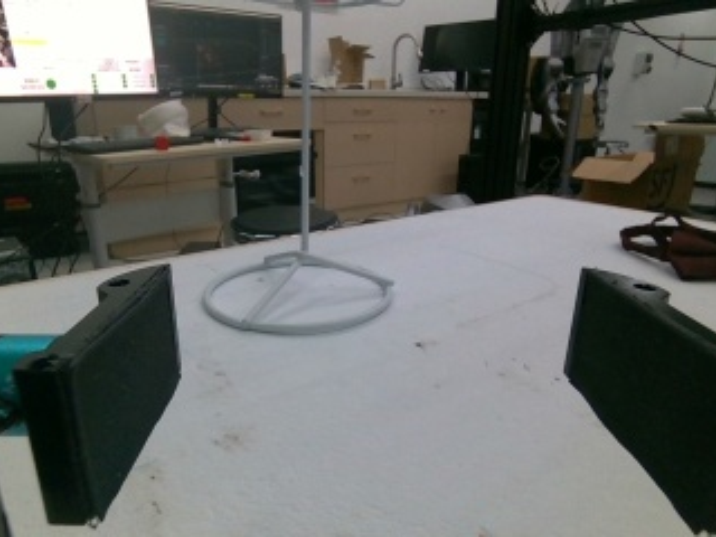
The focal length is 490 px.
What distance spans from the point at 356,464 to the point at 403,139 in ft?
10.715

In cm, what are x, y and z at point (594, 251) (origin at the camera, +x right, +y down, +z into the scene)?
(22.3, -1.6, 47.6)

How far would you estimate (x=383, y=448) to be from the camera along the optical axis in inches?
8.02

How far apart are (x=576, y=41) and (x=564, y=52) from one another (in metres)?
0.092

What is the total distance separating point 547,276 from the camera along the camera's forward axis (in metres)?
0.411

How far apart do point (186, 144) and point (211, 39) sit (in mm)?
521

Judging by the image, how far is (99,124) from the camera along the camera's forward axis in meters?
1.785

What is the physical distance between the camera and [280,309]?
335 mm

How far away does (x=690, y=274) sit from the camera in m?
0.404

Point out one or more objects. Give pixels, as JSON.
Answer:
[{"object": "white wire stand", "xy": [298, 296]}]

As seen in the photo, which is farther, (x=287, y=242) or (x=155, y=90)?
(x=155, y=90)

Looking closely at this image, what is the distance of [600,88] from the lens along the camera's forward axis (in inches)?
140.63

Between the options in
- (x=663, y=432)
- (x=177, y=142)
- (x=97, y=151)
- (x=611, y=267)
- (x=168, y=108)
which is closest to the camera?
(x=663, y=432)

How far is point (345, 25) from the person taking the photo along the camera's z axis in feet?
10.833

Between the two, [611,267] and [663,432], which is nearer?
[663,432]

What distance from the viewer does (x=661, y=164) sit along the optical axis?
7.274ft

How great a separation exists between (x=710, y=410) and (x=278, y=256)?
0.377 meters

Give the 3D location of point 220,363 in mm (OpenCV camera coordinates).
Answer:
(-77, 53, 266)
